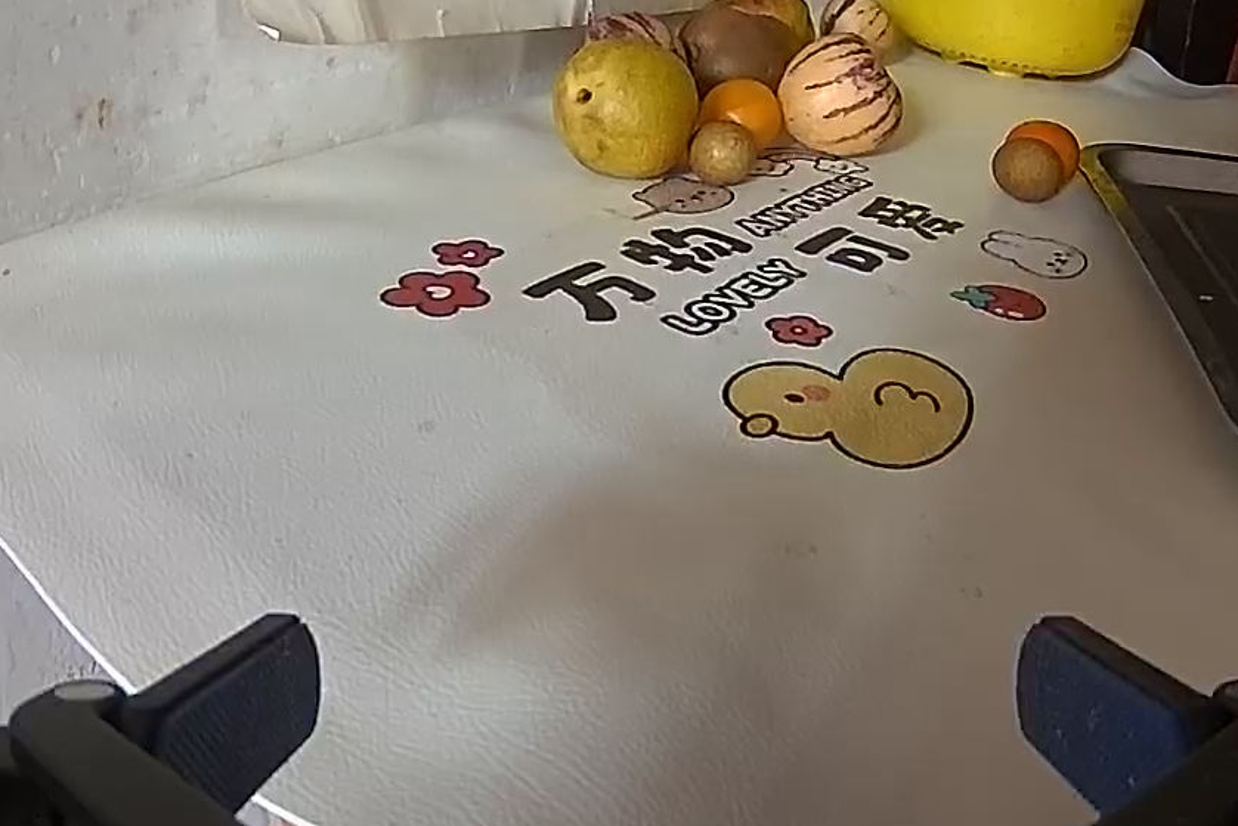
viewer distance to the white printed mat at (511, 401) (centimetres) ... 27.3
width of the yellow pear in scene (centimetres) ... 5.4
